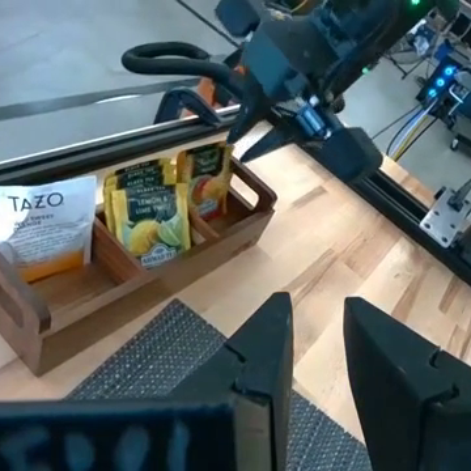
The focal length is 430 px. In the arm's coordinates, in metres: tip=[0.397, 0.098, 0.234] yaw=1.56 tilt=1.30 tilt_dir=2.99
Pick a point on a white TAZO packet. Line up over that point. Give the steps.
White TAZO packet: pixel (45, 224)
Going straight down, the gripper lands: below the picture
Offset right in the picture ≈ -0.115 m
Offset up in the picture ≈ 0.153 m
Picture right, in the arm's axes = (cos(yaw), sin(yaw)) = (cos(1.56), sin(1.56)) = (0.011, 1.000)
Picture up, in the arm's axes = (-sin(yaw), cos(yaw)) = (-1.000, 0.011)
Move = offset right × picture right + offset up × picture up = -0.115 × (0.011, 1.000) + 0.153 × (-1.000, 0.011) = (-0.154, -0.113) m
Goal = tip + move = (0.397, 0.098) + (-0.154, -0.113) = (0.243, -0.015) m
Length of the move = √((-0.154)² + (-0.113)²) = 0.191 m
Already lined up (within 0.02 m)? 0.191 ≥ 0.02, so no
